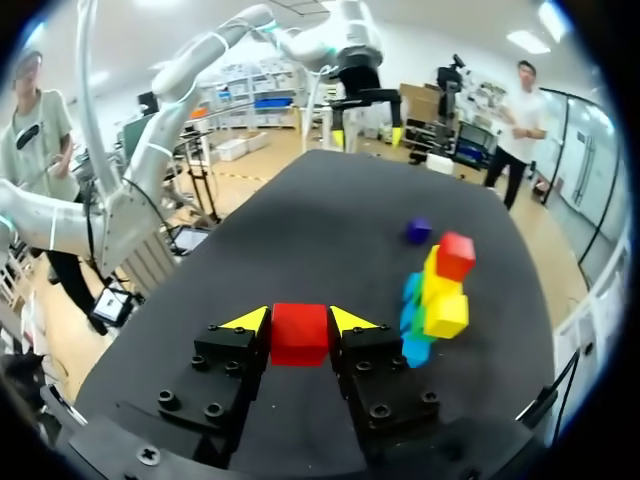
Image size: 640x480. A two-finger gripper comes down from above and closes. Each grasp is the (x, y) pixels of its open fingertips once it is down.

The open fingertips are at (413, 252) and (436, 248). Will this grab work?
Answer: No

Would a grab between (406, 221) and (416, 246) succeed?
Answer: Yes

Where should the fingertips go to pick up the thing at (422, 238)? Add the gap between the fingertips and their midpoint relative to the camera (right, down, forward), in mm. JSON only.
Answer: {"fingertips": [[407, 220], [428, 248]], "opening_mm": 76, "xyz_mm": [193, 0, 334]}

